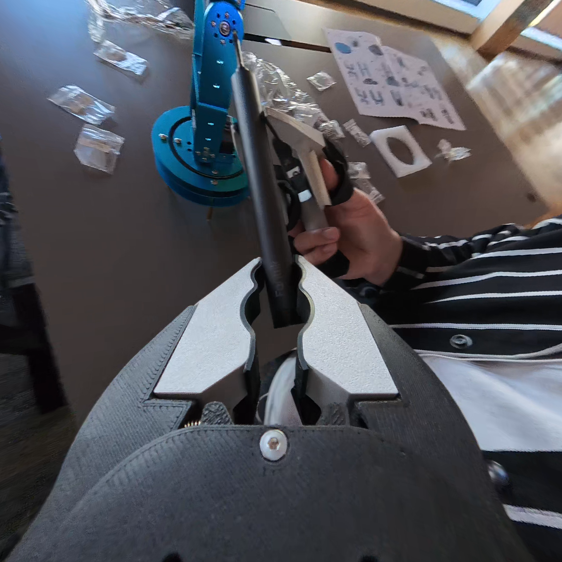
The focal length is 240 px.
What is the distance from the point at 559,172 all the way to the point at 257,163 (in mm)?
6240

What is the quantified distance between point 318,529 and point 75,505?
46mm

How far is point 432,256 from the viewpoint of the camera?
28.3cm

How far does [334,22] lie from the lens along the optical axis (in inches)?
24.83

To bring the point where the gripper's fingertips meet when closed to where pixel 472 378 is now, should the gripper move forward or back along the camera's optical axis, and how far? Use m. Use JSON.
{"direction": "forward", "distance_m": 0.041}

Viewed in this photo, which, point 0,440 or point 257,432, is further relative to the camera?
point 0,440

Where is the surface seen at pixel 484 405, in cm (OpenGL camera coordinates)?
(15.3, -9.4, -17.7)

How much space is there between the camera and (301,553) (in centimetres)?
3.8

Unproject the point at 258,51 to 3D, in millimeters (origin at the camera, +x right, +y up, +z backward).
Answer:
(-45, 465, -477)

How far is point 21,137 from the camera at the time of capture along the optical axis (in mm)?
272

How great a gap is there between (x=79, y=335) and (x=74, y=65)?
1.214ft

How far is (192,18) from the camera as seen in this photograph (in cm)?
44.0

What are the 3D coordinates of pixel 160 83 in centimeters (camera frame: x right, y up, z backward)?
(-18.7, 30.6, -36.5)

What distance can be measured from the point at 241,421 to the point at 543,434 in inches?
9.10

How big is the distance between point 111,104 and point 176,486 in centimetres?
45.1

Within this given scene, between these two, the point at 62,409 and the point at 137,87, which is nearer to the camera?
the point at 137,87

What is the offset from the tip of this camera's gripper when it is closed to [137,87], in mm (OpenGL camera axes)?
(-211, 271, -195)

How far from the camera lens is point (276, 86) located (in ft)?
1.489

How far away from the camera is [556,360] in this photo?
169 mm

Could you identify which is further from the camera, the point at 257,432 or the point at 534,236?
the point at 534,236

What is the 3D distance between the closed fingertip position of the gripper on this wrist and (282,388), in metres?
0.185

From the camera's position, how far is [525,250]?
0.774 ft

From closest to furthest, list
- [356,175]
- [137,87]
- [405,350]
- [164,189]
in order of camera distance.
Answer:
[405,350], [164,189], [137,87], [356,175]

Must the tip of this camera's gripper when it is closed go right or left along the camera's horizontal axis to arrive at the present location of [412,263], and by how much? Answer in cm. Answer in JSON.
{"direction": "right", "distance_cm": 15.2}

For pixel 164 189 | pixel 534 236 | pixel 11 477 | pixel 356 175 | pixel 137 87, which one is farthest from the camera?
pixel 11 477

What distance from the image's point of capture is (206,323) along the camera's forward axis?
87mm

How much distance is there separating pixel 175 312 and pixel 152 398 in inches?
8.94
